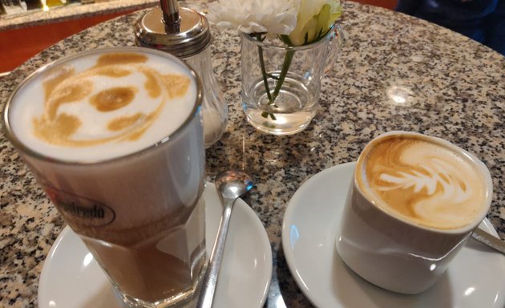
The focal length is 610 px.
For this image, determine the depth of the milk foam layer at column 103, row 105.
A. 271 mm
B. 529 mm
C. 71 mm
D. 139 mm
A
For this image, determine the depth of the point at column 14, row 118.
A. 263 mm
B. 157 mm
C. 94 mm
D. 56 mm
A
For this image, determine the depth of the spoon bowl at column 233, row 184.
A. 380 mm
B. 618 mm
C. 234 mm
A
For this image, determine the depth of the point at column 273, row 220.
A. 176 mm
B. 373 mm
B
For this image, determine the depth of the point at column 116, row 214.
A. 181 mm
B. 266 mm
B
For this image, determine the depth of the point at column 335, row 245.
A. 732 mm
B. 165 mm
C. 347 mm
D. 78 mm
C
